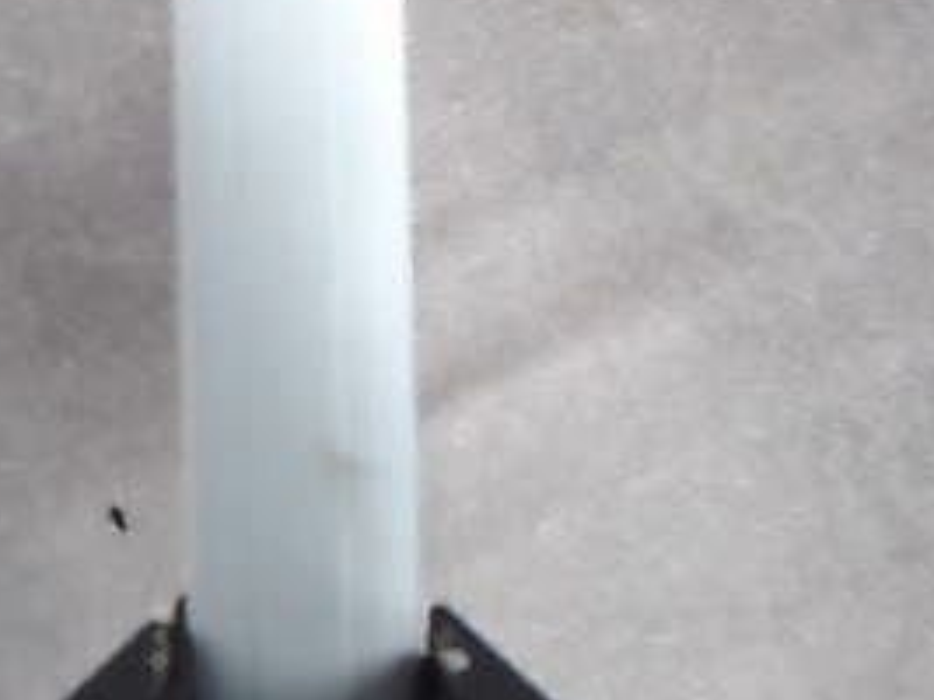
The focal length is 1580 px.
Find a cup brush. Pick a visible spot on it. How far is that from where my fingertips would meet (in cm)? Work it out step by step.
Where the fingertips would meet: pixel (305, 662), depth ~ 13.3 cm
Cup brush: pixel (288, 131), depth ~ 11.5 cm
Forward = object depth - fingertip depth = 11.5 - 13.3 = -1.8 cm
Right of the fingertips ~ -0.1 cm
Down from the fingertips ~ -4.2 cm
Straight-line distance = sqrt(forward**2 + right**2 + down**2) = sqrt((-1.8)**2 + (-0.1)**2 + (-4.2)**2) = 4.6 cm
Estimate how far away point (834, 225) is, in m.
0.34
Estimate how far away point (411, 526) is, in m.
0.12
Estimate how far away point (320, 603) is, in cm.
11.4
